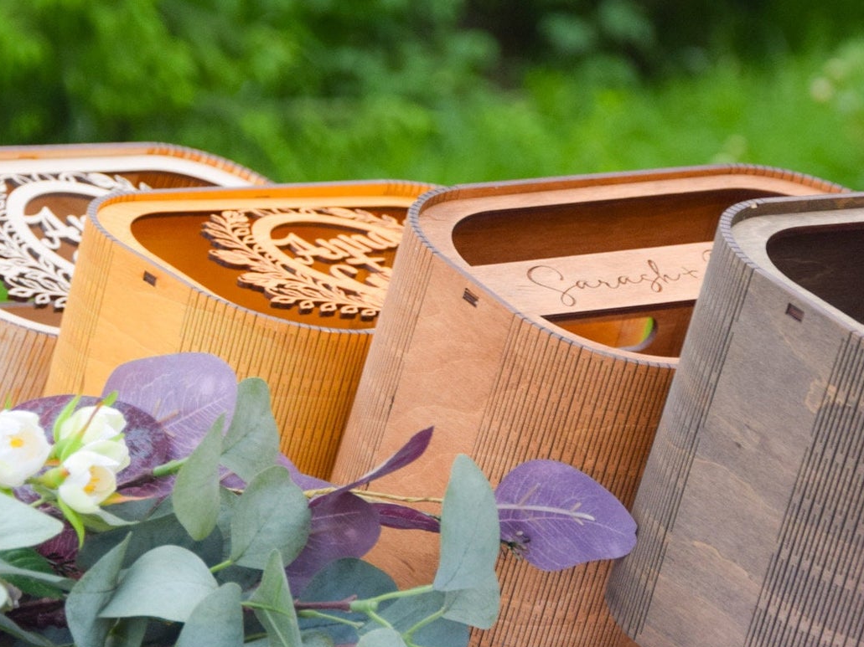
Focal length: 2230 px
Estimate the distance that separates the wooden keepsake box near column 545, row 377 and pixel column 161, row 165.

I'd say 48.3 centimetres.

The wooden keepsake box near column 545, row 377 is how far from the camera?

103.7 centimetres.

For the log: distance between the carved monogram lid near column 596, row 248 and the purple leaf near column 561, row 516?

Estimated: 26.5 centimetres.

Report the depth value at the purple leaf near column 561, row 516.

I'd estimate 100.2 centimetres.

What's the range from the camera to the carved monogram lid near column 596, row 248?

123.2 centimetres.

